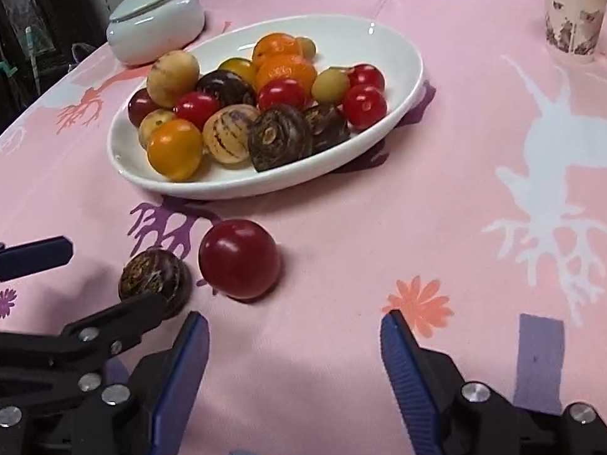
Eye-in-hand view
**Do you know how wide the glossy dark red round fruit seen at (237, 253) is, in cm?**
4.1 cm

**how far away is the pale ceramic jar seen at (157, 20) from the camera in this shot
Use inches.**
16.2 in

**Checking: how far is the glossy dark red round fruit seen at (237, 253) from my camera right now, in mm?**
178 mm

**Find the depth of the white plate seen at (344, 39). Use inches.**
12.9 in

